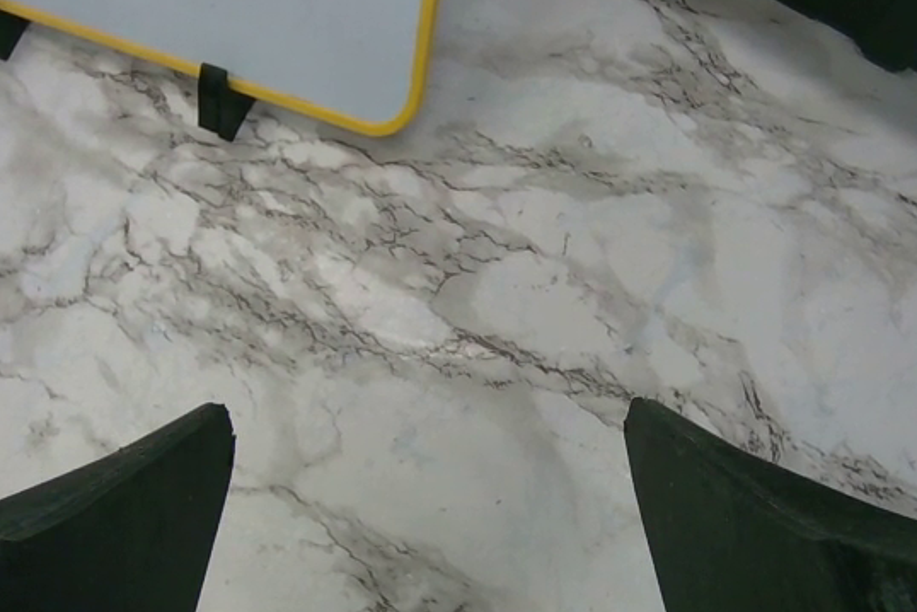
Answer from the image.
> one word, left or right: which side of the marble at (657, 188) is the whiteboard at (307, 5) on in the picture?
Left.
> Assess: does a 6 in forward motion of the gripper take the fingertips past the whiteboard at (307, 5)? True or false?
False.
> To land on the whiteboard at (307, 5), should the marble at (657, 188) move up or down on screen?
Up.
